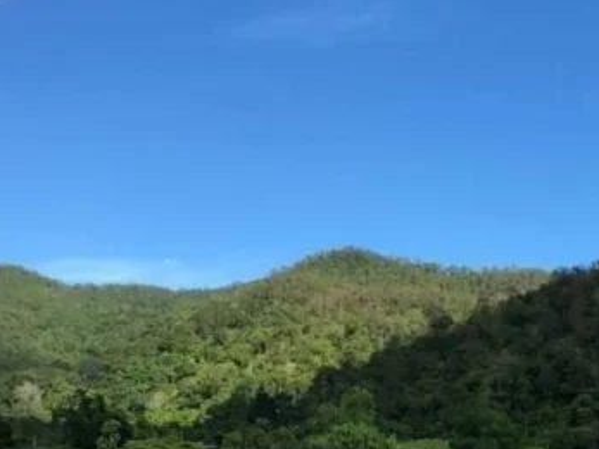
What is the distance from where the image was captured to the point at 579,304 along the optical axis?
75814mm

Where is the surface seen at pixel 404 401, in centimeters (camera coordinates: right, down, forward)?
(686, 1157, 6610)

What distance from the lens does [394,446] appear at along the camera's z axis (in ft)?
160

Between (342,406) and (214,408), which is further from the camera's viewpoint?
(214,408)

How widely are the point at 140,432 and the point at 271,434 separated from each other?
7.61 metres

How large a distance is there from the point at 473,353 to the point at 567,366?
7.42m

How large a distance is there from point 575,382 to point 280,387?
875 inches

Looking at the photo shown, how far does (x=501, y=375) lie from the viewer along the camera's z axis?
220ft

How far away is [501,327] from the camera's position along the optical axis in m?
75.1

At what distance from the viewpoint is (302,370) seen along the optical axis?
78.2 m

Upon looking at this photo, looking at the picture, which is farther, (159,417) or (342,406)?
(159,417)

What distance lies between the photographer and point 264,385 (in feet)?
250

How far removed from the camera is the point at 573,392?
64.8 metres

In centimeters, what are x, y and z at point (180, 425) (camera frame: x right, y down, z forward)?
(-781, 1322, 6727)

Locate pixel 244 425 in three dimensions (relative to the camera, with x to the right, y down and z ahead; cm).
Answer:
(-332, 1209, 6124)

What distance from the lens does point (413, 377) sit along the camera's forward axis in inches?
2817

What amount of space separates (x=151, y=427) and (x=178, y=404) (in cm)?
1668

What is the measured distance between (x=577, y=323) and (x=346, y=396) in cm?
2159

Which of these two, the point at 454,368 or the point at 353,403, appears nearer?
the point at 353,403

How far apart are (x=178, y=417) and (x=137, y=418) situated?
2990mm

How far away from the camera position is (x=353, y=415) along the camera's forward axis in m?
57.7
